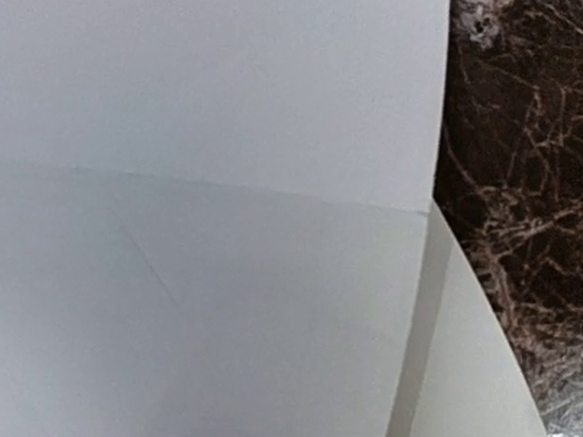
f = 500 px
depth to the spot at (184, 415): 105mm
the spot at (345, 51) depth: 94mm
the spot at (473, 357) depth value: 91mm
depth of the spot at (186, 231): 104mm
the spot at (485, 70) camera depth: 90mm
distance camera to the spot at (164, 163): 106mm
